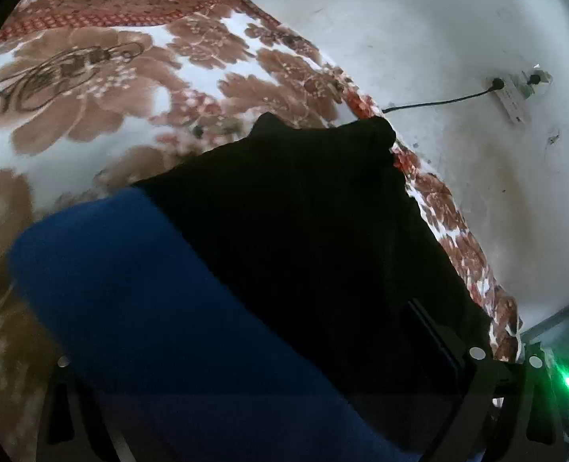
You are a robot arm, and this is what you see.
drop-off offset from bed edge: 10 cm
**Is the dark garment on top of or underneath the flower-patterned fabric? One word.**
On

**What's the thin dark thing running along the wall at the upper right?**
A black cable

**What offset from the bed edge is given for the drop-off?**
The drop-off offset from the bed edge is 10 cm.

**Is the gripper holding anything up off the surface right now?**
No, the gripper doesn't appear to be holding anything up.

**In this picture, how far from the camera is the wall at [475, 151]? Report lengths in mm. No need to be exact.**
544 millimetres

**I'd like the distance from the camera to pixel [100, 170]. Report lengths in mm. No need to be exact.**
107 millimetres

